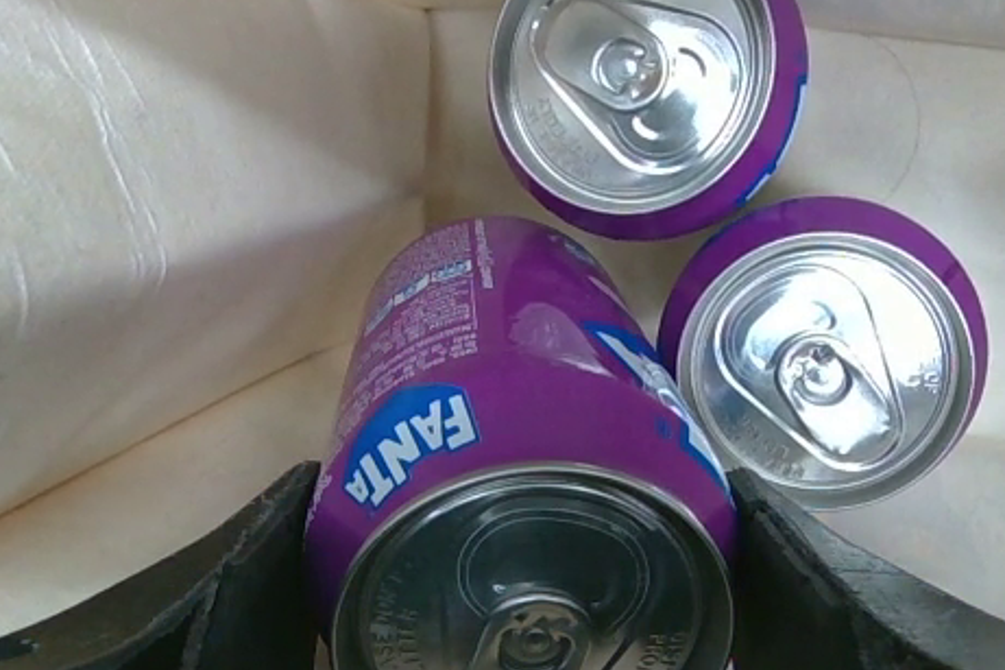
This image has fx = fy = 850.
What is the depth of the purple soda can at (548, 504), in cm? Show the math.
Actual size ≈ 5.8 cm
Opposite edges: (315, 495), (734, 512)
Size in the image = √((734 − 315)² + (512 − 495)²) = 419 px
Distance from the camera = focal length × actual size ÷ size in the image = 850 × 5.8 ÷ 419 = 11.8 cm
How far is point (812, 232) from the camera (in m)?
0.158
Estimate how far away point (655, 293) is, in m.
0.268
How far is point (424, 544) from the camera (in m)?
0.108
